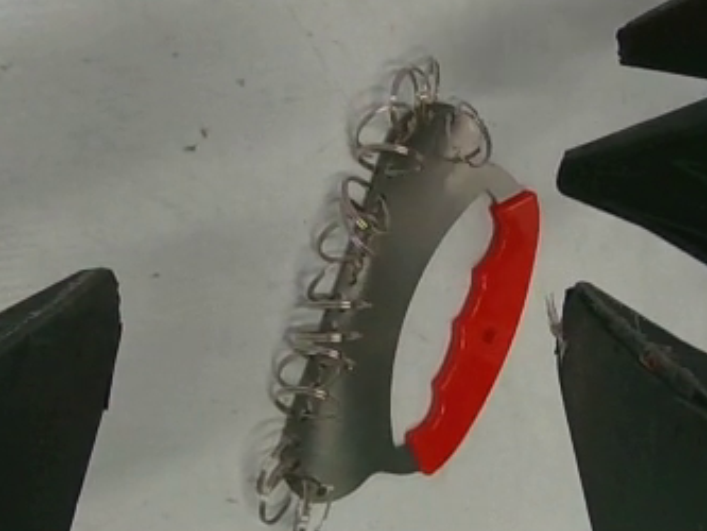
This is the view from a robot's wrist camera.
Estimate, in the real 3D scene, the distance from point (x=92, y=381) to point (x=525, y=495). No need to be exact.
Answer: Roughly 0.28 metres
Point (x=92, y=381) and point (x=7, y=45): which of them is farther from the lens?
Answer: Point (x=7, y=45)
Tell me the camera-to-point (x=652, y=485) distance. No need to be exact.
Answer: Roughly 0.10 metres
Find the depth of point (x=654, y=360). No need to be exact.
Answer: Roughly 0.10 metres
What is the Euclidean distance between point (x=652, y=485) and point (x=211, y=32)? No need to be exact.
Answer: Roughly 0.19 metres
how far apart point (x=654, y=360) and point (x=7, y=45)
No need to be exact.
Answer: Roughly 0.19 metres
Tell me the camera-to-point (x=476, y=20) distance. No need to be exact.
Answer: Roughly 0.30 metres
